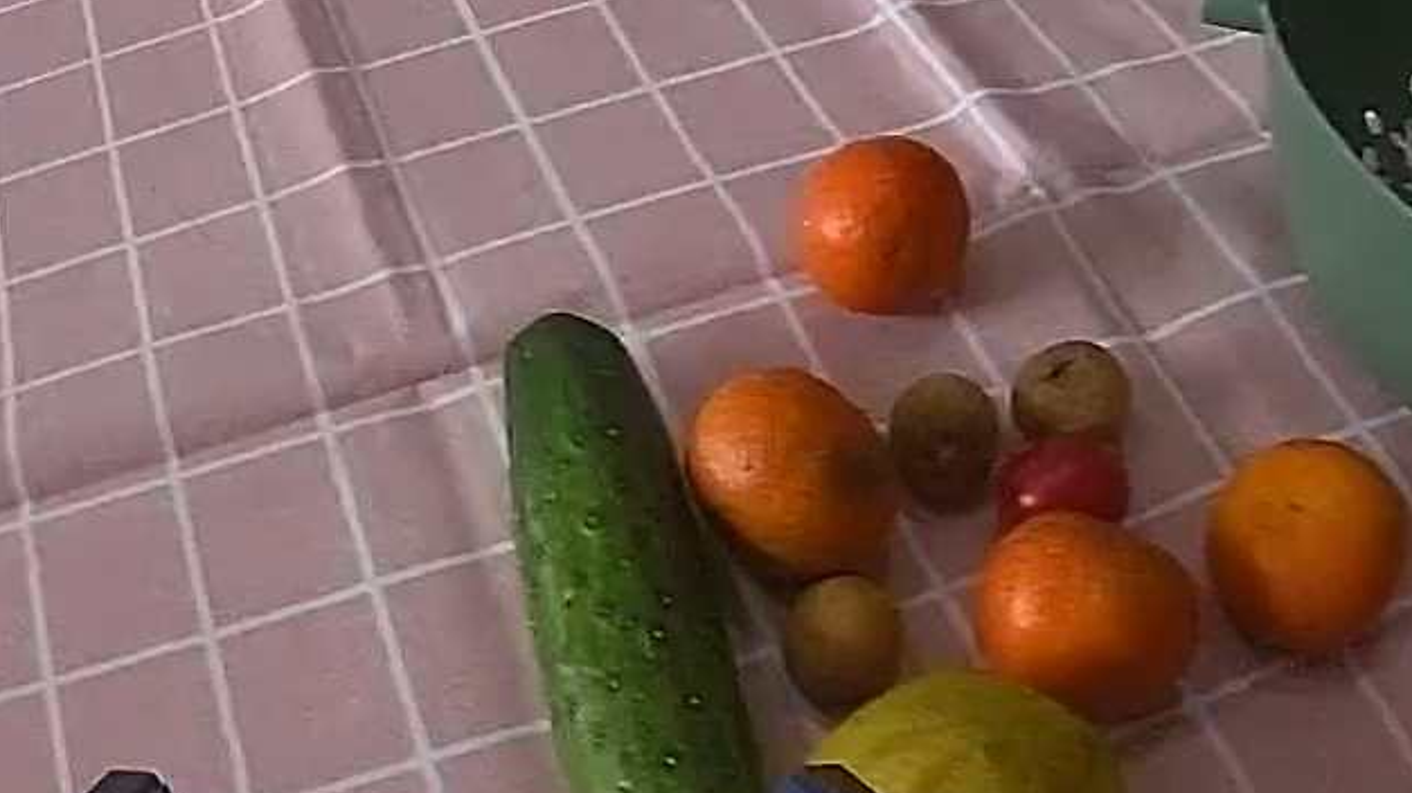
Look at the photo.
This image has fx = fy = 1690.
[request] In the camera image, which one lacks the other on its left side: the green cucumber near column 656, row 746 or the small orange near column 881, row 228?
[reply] the green cucumber
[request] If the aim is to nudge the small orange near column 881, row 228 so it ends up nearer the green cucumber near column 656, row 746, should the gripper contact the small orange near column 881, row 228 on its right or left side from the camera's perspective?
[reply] right
